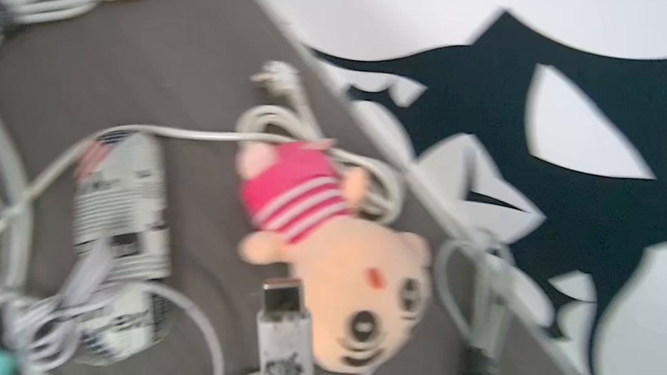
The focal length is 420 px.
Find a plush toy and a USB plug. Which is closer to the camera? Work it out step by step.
Plush toy: pixel (284, 196), depth ≈ 32.2 cm
USB plug: pixel (281, 324), depth ≈ 7.6 cm
Comparison: 7.6 < 32.2
Closer: USB plug
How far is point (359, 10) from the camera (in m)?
0.46
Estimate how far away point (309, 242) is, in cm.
31.3
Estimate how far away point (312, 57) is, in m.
0.48
